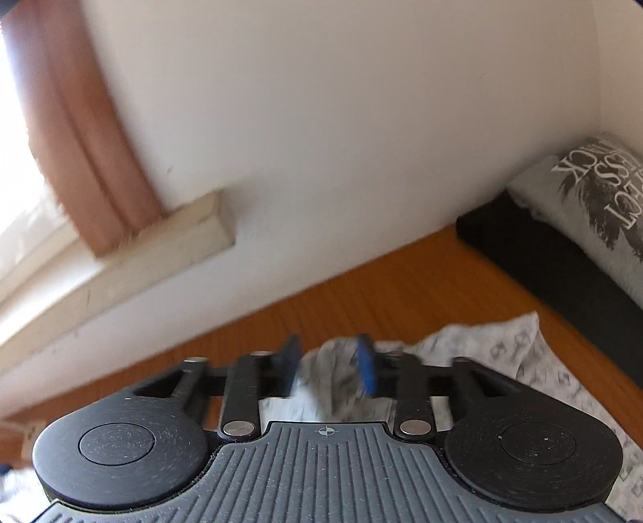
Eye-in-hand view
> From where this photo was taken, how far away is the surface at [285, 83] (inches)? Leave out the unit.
6.4
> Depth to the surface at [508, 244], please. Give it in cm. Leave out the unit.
22.1
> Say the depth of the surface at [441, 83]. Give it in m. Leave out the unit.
0.193
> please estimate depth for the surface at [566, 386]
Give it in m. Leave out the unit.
0.132
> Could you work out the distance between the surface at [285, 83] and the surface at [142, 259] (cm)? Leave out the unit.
14.1
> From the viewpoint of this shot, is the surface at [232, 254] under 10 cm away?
no
